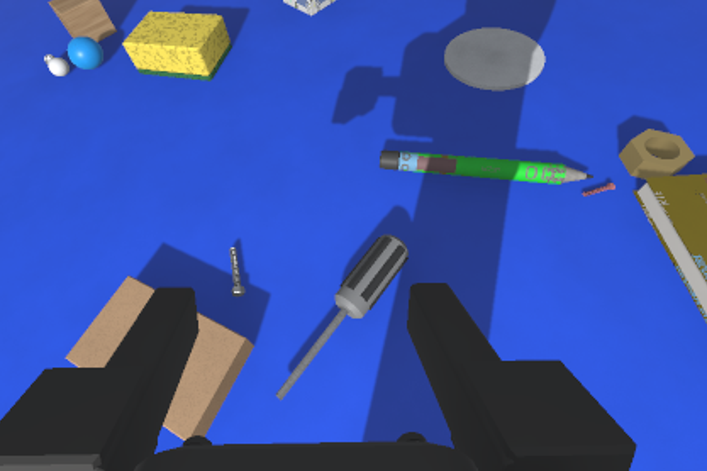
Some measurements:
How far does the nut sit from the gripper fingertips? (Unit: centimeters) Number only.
30.5
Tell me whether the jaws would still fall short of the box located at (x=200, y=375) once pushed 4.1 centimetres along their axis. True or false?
true
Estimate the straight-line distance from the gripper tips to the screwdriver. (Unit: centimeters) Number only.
11.1
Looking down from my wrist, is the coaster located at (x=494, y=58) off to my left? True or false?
false
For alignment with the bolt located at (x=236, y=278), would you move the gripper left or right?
left
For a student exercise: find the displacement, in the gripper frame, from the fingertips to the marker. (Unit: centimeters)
right by 13.1, up by 1.1 and forward by 16.3
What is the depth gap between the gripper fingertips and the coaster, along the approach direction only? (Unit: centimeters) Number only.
26.8
